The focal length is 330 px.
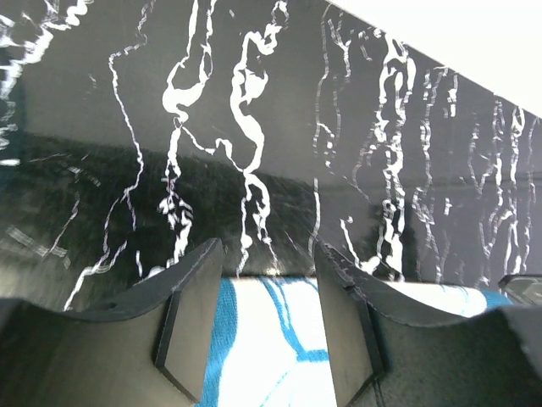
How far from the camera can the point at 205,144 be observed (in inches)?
7.56

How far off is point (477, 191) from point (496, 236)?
6.5cm

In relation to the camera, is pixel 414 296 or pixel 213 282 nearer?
pixel 213 282

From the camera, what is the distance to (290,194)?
0.222 metres

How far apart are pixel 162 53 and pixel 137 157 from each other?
5.9 cm

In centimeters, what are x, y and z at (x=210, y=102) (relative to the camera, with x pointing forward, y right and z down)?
(19.3, -3.6, -6.1)

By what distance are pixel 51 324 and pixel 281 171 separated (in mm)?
186

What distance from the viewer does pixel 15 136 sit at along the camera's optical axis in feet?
0.483

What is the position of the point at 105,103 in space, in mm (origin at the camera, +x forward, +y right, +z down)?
(165, -84, -52)

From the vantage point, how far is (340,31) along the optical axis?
24.3 cm

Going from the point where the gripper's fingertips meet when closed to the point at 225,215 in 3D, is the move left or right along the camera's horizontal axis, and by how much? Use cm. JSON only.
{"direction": "left", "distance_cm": 2.6}

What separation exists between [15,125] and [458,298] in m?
0.350

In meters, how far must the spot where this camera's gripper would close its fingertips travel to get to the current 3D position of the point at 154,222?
0.069

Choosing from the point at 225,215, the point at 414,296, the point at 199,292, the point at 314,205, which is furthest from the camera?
the point at 414,296

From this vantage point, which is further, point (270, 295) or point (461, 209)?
point (461, 209)

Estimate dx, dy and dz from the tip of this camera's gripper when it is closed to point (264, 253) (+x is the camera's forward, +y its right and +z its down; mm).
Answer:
(64, -3, 11)

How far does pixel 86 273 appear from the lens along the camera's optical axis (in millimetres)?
162

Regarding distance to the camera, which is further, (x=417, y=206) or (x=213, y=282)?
(x=417, y=206)

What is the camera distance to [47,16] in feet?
0.501

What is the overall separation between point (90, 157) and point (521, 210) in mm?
451

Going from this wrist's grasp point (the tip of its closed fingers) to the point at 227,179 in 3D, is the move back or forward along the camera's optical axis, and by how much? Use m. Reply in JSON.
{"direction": "forward", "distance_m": 0.050}

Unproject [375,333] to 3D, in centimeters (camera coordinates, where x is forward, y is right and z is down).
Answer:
(6.4, 2.0, 2.5)

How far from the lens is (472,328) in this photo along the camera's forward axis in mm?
39

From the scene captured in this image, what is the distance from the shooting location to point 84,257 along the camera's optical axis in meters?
0.162

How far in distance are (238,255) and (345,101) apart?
14.0 centimetres

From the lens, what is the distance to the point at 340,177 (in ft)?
0.802

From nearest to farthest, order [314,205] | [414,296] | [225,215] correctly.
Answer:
[225,215] → [314,205] → [414,296]
